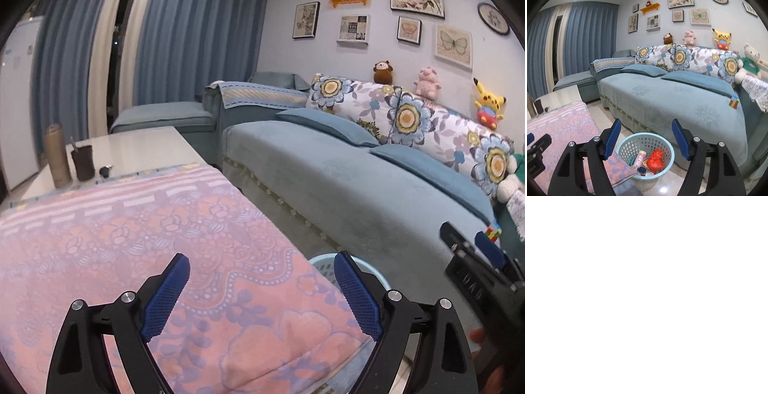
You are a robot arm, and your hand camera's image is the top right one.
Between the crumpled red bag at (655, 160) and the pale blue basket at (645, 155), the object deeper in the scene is the pale blue basket.
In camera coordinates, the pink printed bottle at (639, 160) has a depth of 452 mm.
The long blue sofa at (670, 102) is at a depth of 492 mm.
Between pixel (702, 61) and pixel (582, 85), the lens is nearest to pixel (702, 61).
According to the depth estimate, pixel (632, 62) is 1418 mm from the camera.
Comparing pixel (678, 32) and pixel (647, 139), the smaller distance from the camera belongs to pixel (647, 139).
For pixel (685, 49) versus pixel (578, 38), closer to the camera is pixel (685, 49).
